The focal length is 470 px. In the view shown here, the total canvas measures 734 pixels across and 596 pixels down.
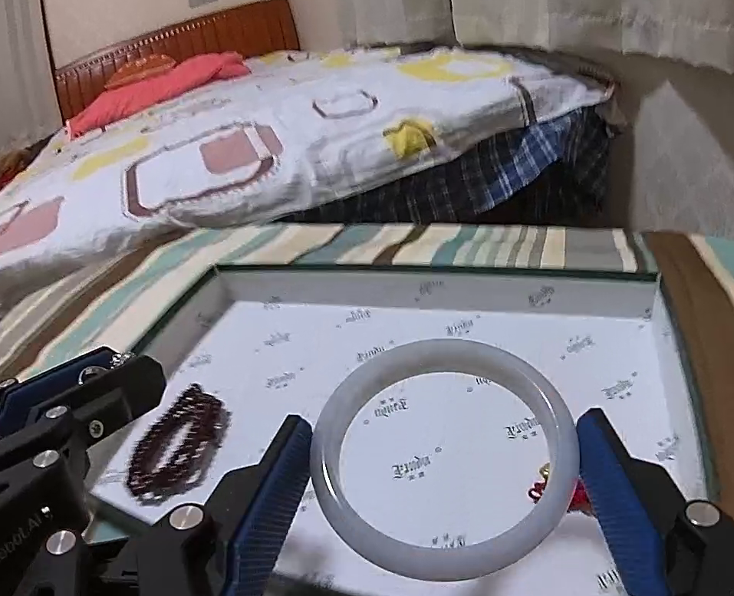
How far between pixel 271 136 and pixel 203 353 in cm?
52.0

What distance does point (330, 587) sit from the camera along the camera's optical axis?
0.142m

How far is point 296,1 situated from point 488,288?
8.713 feet

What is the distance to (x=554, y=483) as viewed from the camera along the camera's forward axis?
0.102m

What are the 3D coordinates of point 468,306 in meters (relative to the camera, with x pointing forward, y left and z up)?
(0.309, -0.067, -0.006)

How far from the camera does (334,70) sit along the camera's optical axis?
3.925 ft

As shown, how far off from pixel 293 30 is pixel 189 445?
2.725 meters

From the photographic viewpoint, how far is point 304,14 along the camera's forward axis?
226.9 centimetres

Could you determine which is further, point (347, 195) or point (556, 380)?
point (347, 195)

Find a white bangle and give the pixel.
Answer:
[442,459]

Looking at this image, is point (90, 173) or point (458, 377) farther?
point (90, 173)

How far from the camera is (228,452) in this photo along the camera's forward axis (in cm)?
24.9

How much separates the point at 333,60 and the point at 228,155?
0.952 metres

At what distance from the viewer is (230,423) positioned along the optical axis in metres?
0.269

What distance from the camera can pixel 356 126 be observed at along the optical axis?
0.748 meters

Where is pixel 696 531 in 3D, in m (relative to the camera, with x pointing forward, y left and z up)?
(0.057, -0.054, -0.040)

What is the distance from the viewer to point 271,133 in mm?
757
